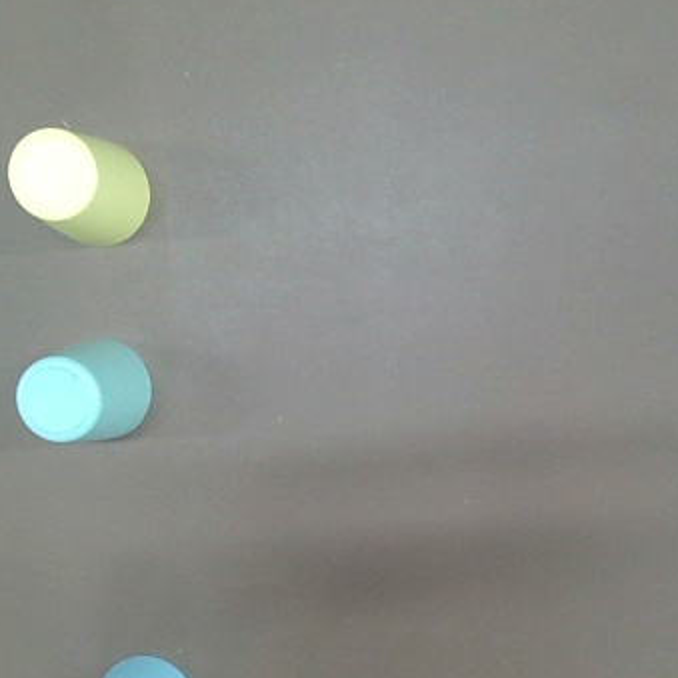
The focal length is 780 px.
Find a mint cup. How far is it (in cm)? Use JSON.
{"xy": [85, 393], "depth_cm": 50.2}
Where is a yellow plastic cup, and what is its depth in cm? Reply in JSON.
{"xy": [77, 183], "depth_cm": 48.4}
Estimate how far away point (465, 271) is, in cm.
57.0
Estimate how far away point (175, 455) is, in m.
0.593
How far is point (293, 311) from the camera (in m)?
0.576
